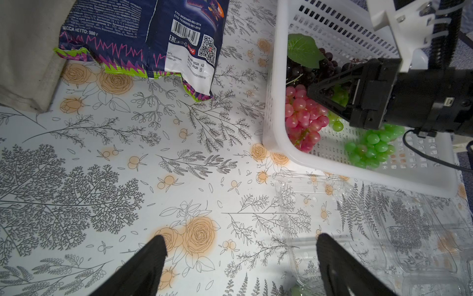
In 3D, how far are the fingertips from the basket @ <335, 22>, in centimetres? Tell me briefly.
Approximately 35.2 centimeters.
What is the lateral distance, with direction, from the gripper tips to the green leaf, in centimetres? Tell me briefly.
That's 10.6 centimeters to the right.
need the TCP aimed at the green leaf, camera frame up or down? Tell me briefly.
It has to go up to point at the green leaf.
how far in front of the tool tip is the green leaf, along the approach
[centimetres] Tell me briefly.
Roughly 24.1 centimeters ahead of the tips.
